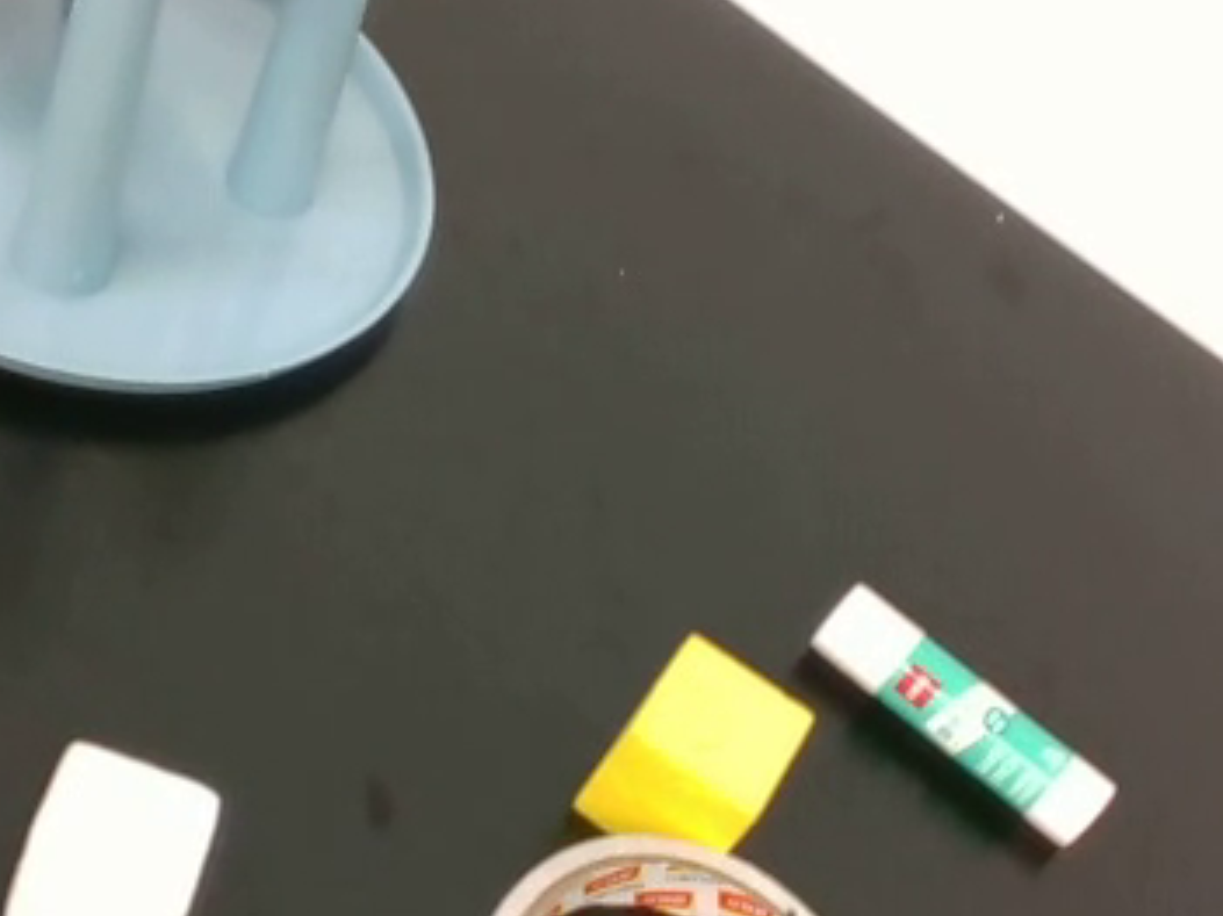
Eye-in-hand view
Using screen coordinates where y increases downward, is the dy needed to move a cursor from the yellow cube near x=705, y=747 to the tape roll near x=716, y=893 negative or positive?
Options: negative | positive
positive
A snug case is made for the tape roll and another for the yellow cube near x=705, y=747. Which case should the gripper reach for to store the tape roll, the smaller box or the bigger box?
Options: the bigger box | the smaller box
the bigger box
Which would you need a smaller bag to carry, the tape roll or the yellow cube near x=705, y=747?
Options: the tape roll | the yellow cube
the yellow cube
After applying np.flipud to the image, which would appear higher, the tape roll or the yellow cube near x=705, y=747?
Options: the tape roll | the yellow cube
the tape roll
